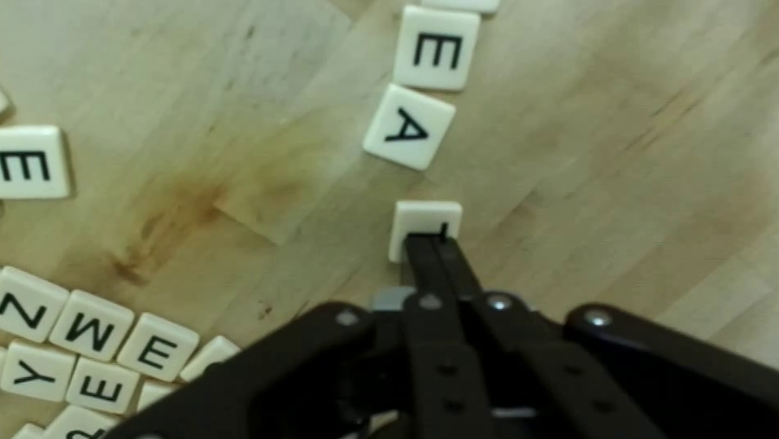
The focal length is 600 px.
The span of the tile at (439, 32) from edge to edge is 2 centimeters.
